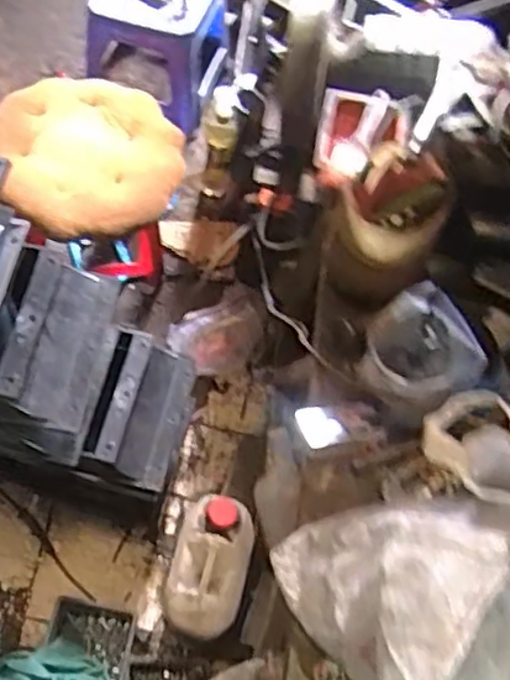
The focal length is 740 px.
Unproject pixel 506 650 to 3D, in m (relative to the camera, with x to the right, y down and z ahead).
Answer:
(0.168, 0.211, 0.511)

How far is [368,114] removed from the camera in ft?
3.468

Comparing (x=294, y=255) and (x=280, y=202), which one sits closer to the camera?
(x=280, y=202)

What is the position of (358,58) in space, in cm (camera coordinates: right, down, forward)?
(14.0, -39.5, 107.6)

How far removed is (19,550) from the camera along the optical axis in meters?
1.226

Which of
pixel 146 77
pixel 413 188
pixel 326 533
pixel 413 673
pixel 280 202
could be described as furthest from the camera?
pixel 146 77

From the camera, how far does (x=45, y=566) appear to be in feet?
4.014

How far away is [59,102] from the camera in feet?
4.443

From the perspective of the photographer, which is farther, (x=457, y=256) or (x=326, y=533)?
(x=457, y=256)

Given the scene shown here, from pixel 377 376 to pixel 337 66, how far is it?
524 millimetres

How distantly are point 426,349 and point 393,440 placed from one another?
0.128 meters

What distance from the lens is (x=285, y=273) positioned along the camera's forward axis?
1356mm

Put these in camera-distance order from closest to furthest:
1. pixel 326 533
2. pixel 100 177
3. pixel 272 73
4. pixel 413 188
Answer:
pixel 326 533
pixel 413 188
pixel 100 177
pixel 272 73

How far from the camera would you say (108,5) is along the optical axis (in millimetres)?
1533

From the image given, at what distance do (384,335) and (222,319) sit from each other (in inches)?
25.10

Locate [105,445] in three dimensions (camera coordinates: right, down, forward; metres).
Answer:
(-0.225, 0.158, 1.070)

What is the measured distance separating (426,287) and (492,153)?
0.540 ft

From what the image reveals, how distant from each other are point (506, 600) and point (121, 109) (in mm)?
1092

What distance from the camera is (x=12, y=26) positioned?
1798 mm

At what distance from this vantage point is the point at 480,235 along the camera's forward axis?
2.982 feet

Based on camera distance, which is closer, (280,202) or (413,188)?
(413,188)

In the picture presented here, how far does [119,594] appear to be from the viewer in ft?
3.999

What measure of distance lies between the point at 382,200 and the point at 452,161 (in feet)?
0.280
